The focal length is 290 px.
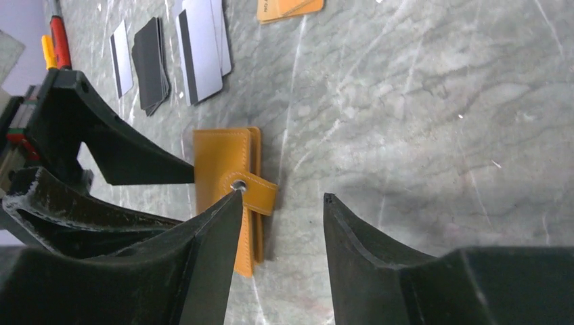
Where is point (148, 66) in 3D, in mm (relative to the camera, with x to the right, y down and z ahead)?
(-154, -101, 312)

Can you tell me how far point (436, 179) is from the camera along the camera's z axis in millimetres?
139

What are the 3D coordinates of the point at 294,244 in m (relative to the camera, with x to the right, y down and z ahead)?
(0.002, 0.057, 0.199)

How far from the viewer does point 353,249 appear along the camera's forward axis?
7.7 centimetres

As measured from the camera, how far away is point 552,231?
0.369 ft

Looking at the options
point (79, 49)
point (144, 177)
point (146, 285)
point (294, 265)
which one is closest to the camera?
point (146, 285)

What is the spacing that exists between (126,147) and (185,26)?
123 millimetres

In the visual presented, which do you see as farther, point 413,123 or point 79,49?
point 79,49

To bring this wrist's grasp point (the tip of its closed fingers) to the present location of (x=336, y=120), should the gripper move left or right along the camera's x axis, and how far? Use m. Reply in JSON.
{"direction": "right", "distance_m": 0.031}

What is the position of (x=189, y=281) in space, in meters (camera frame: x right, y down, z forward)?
(-0.026, 0.031, 0.075)

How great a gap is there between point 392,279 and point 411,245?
11.5cm

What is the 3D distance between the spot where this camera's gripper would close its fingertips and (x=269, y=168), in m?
0.064

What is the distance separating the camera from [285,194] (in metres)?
0.202

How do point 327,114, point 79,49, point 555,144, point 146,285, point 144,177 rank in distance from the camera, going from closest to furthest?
point 146,285 < point 555,144 < point 327,114 < point 144,177 < point 79,49

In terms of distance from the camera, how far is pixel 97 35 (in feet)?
1.394

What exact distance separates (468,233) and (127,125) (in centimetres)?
23.0

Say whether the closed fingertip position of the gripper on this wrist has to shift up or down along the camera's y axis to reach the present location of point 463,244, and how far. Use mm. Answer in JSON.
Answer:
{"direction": "down", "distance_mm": 19}

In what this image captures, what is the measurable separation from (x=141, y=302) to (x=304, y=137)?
14.5 cm

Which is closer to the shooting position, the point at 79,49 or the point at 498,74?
the point at 498,74

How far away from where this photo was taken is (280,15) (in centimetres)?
19.2

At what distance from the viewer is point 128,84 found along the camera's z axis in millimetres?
361

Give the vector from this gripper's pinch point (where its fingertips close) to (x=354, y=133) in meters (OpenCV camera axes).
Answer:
(0.041, -0.034, 0.016)

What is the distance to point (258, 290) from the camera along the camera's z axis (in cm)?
22.7

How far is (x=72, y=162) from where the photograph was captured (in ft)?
0.633

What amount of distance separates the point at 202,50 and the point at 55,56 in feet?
1.503

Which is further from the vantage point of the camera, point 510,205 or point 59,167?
point 59,167

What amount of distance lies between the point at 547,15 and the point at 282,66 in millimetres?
135
